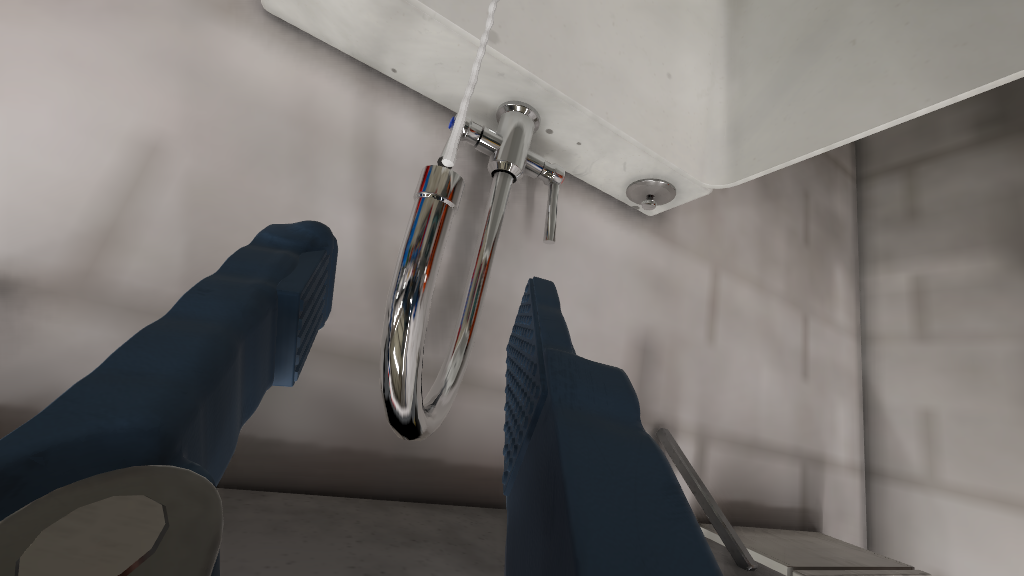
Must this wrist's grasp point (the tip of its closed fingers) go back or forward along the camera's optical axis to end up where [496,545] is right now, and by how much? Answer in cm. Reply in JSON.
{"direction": "forward", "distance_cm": 18.3}

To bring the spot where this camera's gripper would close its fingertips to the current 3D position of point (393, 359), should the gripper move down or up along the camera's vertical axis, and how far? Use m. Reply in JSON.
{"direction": "down", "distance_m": 0.028}

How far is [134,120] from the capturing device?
32.8 cm

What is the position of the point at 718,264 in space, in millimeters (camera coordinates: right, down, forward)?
(373, -42, 685)

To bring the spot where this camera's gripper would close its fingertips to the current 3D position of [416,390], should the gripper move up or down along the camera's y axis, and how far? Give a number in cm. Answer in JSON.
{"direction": "down", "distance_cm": 4.8}

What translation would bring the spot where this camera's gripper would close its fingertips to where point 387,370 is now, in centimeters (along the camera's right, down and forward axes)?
(-6.7, 3.4, 5.7)

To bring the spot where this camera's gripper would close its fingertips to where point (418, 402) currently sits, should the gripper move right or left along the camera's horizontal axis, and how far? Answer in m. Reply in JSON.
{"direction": "left", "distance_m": 0.056}

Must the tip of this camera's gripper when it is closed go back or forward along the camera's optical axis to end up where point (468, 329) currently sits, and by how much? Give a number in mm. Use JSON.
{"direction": "forward", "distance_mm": 231}

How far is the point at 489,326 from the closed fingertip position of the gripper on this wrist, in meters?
0.317

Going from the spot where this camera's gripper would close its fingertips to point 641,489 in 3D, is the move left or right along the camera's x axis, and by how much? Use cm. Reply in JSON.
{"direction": "right", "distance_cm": 1.8}

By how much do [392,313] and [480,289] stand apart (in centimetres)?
19.7

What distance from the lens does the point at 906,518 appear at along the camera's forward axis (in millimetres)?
754

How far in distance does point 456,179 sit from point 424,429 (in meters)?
0.159

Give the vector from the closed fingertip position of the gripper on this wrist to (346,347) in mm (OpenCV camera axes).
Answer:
(-168, 50, 237)

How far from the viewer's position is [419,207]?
0.203 m

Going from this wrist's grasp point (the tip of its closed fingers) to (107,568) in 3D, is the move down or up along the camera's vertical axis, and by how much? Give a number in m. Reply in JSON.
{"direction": "down", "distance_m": 0.017}

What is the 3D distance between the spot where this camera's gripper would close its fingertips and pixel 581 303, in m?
0.395

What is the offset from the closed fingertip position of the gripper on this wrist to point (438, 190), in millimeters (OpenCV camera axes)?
(-41, -62, 59)

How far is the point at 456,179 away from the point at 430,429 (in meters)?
0.170

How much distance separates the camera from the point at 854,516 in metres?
0.782
